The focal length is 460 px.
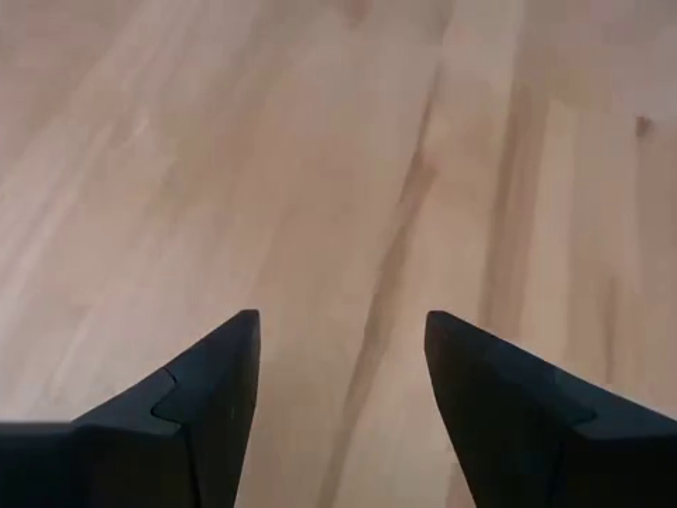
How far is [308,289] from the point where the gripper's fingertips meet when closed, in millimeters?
68

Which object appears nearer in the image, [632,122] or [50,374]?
[50,374]

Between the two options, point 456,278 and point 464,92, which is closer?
point 456,278

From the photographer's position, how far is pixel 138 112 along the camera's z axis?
6.91 inches

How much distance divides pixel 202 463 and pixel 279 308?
0.341 feet

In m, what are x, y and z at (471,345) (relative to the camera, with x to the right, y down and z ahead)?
(0.024, 0.017, 0.087)

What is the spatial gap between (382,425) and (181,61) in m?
0.170

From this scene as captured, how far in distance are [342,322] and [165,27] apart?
150 millimetres

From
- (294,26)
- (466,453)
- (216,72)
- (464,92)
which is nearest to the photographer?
(466,453)

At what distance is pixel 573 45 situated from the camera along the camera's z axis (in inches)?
12.82

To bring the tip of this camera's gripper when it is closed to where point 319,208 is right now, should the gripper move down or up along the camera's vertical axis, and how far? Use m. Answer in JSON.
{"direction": "up", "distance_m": 0.039}

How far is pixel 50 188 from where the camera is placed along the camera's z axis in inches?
5.94

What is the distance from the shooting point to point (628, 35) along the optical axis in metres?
0.362

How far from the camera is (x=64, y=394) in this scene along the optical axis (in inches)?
5.12

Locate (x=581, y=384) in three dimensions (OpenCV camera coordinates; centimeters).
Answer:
(3.6, 2.0, 7.1)

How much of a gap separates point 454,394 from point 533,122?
0.229 m

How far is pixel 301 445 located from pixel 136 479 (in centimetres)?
11.6

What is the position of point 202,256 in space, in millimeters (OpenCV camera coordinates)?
(-50, 1, 164)

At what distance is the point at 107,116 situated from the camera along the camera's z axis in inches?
6.68

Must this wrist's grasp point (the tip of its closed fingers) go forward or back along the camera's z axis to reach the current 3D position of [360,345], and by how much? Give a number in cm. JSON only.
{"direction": "forward", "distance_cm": 6.6}

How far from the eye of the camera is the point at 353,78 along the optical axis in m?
0.230

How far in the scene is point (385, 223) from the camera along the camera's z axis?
203 mm

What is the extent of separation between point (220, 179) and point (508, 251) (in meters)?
0.139

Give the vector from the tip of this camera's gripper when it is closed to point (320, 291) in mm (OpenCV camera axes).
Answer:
(-8, -6, 68)

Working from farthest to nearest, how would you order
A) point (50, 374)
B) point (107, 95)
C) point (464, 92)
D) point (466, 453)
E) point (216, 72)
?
point (464, 92), point (216, 72), point (107, 95), point (50, 374), point (466, 453)

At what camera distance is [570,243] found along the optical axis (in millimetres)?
246

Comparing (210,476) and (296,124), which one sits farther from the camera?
(296,124)
